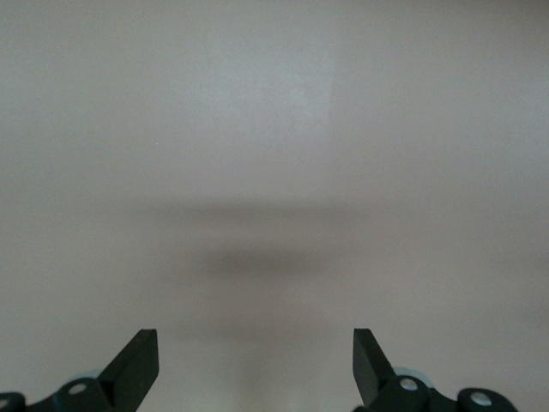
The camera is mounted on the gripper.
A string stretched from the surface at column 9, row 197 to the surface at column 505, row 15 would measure 83 cm.
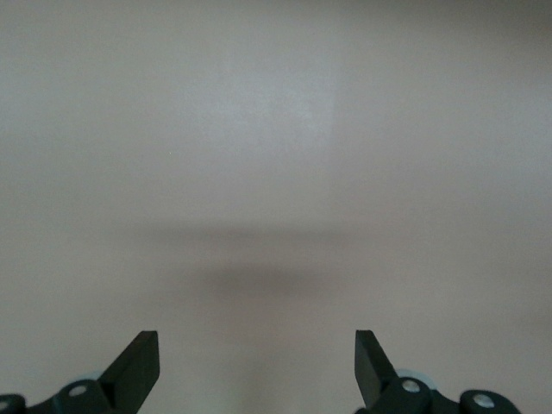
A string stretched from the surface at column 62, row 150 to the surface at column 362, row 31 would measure 54 cm.
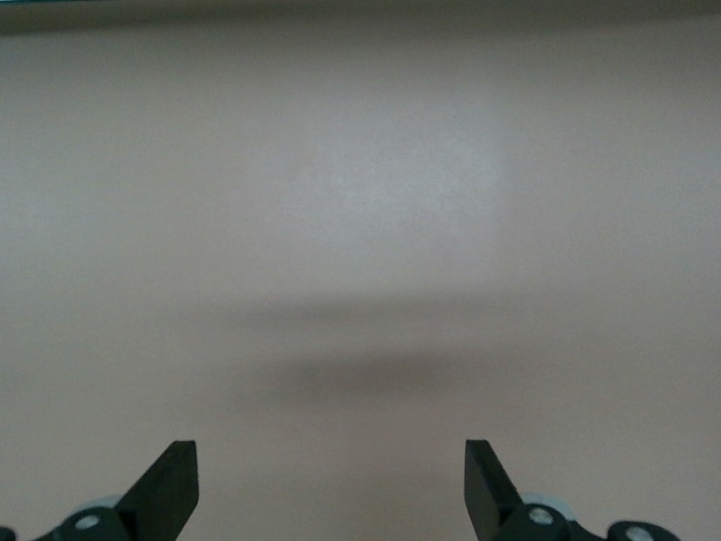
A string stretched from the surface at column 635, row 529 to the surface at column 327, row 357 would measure 47 cm.
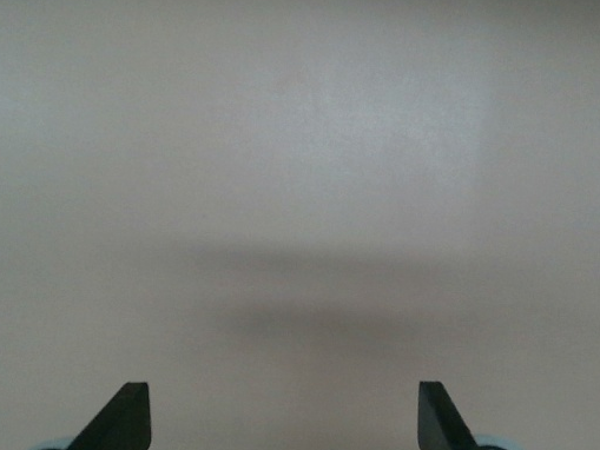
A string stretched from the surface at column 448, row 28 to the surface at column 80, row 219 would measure 50 cm.
